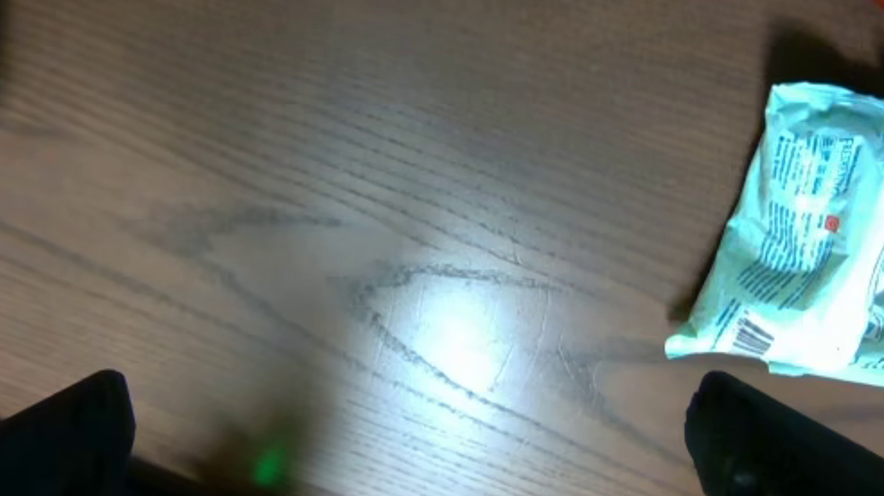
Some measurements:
**Compute the distance from the fingertips to the packet located at x=857, y=164. Reply in plain English.**
The fingertips are 18.8 cm from the packet located at x=857, y=164.

